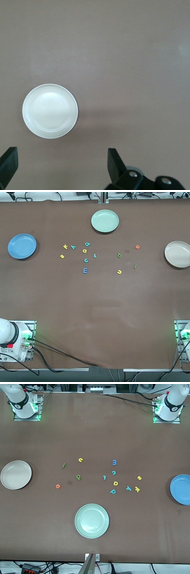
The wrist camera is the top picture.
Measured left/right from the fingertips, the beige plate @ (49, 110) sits 0.076 meters to the left.
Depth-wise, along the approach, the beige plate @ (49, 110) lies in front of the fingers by 0.400 meters.
